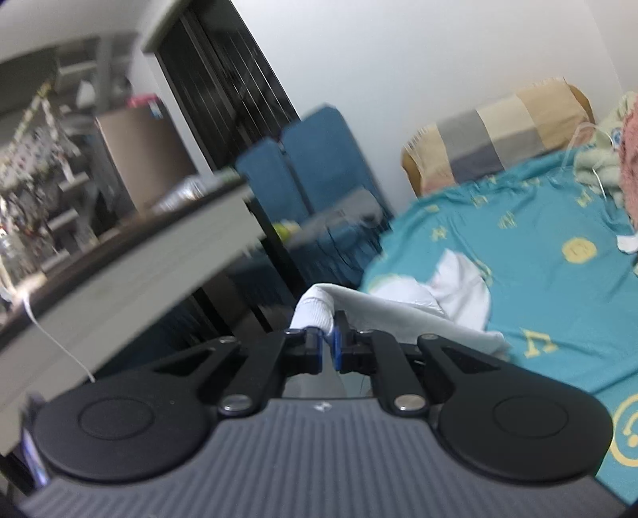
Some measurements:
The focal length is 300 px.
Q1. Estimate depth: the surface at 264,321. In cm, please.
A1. 159.7 centimetres

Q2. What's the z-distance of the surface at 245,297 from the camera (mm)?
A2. 1477 millimetres

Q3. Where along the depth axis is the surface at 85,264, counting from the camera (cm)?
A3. 46.8 centimetres

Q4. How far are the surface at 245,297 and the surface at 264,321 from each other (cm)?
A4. 21.1 centimetres

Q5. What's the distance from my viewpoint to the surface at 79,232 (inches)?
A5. 69.1 inches

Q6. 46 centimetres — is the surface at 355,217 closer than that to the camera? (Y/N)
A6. N

